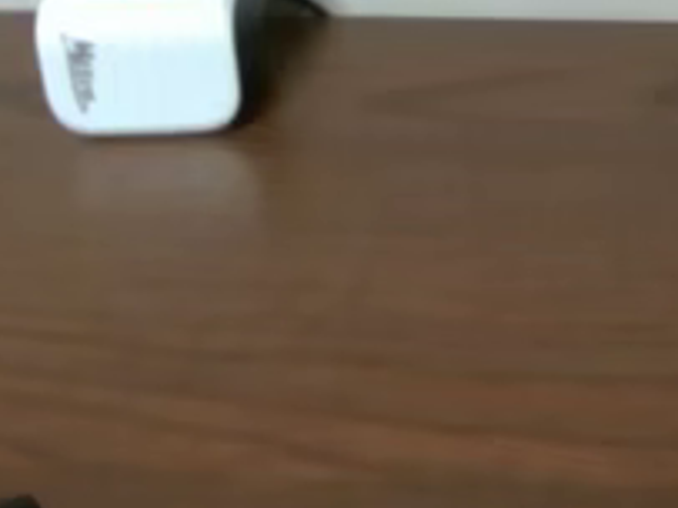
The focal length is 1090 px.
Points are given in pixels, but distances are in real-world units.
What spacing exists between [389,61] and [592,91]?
0.371 feet

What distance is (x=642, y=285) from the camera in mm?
384

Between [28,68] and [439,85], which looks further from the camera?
[28,68]

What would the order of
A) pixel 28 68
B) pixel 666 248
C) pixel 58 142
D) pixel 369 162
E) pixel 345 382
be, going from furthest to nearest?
pixel 28 68, pixel 58 142, pixel 369 162, pixel 666 248, pixel 345 382

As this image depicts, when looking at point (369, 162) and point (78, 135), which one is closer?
point (369, 162)

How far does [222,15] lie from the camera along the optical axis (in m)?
0.49

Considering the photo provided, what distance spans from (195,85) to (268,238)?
0.10 m

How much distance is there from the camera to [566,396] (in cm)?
34.2

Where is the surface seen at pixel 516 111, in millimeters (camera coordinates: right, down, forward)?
(84, -67, 508)

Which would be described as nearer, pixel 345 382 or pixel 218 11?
pixel 345 382

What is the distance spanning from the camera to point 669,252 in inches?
15.61

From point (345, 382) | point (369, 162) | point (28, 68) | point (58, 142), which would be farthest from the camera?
point (28, 68)

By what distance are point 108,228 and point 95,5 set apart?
10.4cm

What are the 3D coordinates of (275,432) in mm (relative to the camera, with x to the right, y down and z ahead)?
(-17, 55, 352)

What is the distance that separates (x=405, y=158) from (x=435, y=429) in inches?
6.79

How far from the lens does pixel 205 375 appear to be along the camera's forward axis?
38.0 centimetres

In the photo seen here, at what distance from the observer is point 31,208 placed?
19.28 inches

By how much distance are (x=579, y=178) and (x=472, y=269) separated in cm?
7.5

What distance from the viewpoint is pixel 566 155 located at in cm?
46.6

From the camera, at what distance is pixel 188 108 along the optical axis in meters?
0.51

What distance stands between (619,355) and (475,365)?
0.05 meters

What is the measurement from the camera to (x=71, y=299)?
0.43 metres

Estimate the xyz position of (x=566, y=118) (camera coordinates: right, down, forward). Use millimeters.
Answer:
(106, -63, 496)
